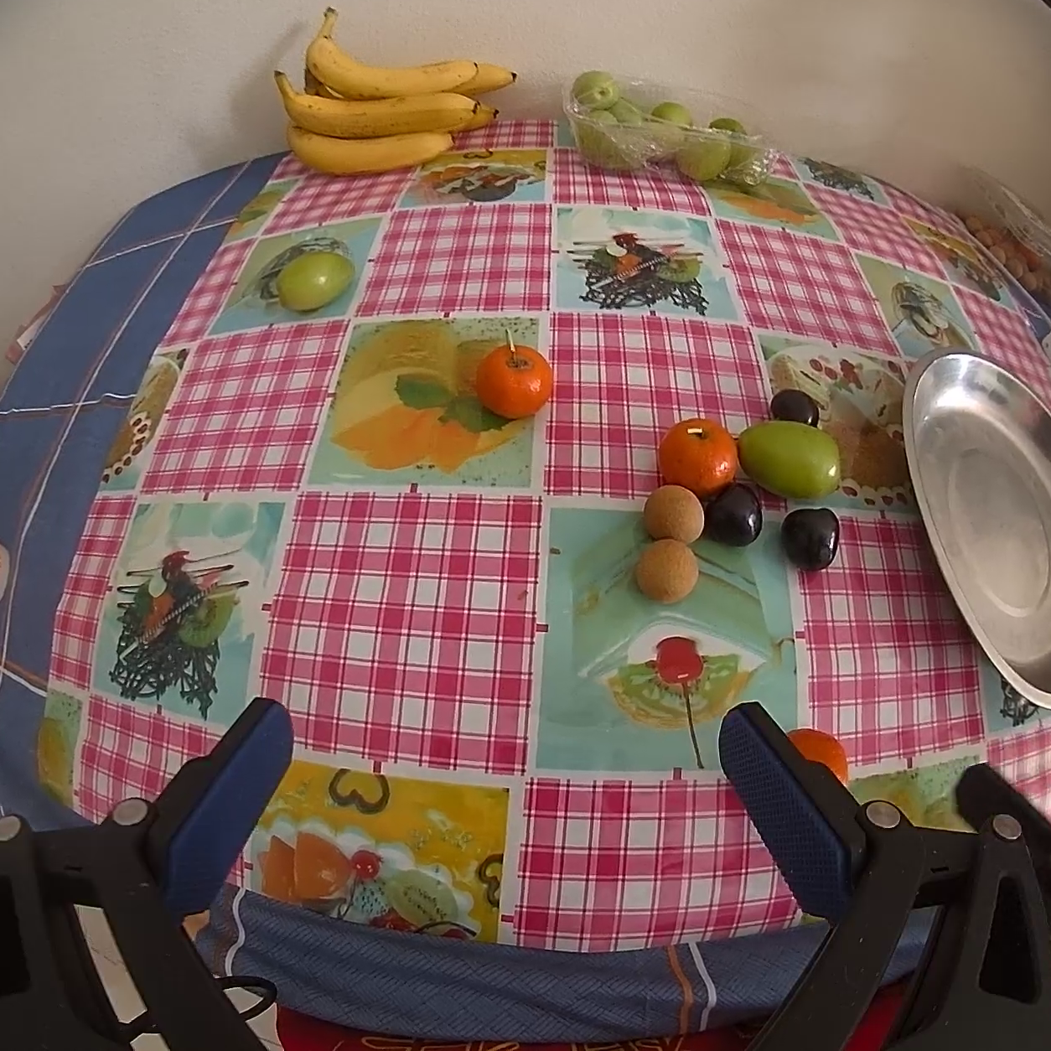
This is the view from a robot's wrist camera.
Compared to the lone green fruit located at (x=315, y=281), is the single tangerine more to the left or to the right in this photo? Answer: right
Would the gripper, opening to 5 cm, be too small for the single tangerine? Answer: no
